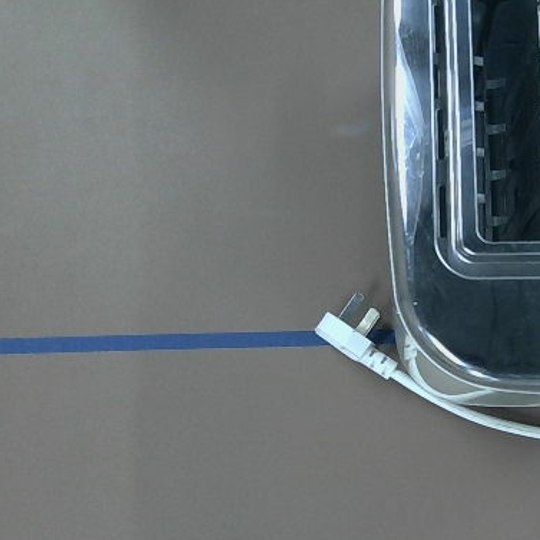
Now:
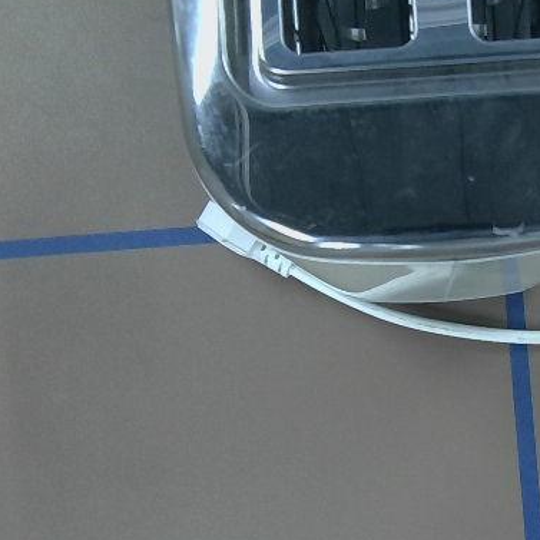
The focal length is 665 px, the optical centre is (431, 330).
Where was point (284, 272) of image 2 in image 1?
[386, 375]
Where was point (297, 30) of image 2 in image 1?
[482, 222]
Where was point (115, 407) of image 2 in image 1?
[229, 484]
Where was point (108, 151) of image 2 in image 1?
[238, 263]
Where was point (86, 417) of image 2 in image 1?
[203, 492]
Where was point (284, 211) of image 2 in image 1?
[474, 354]
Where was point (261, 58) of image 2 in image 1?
[459, 241]
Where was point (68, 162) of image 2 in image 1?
[203, 271]
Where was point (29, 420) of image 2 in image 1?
[151, 492]
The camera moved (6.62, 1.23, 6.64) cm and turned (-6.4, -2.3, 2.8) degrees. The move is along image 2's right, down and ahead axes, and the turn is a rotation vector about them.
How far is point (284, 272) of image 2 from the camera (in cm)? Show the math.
In image 1: (386, 375)
Lens distortion: small
Corrected for the turn = (386, 375) rotated by (6.4, 2.3, -2.8) degrees = (413, 302)
Shift in x = 413 - 284 = 129 px
Pixels from centre = 413 - 431 = -18 px
Depth = (focal length * move right - pixels from centre * move ahead) / shift = (665 * 6.62 - (-18) * 6.64) / 129 = (4402.3 - (-119.52)) / 129 = 4521.82 / 129 = 35.1 cm
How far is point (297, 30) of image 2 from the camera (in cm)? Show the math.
In image 1: (482, 222)
Lens distortion: small
Corrected for the turn = (482, 222) rotated by (6.4, 2.3, -2.8) degrees = (503, 140)
Shift in x = 503 - 297 = 206 px
Pixels from centre = 503 - 431 = 72 px
Depth = (focal length * move right - pixels from centre * move ahead) / shift = (665 * 6.62 - 72 * 6.64) / 206 = (4402.3 - 478.08) / 206 = 3924.22 / 206 = 19.0 cm
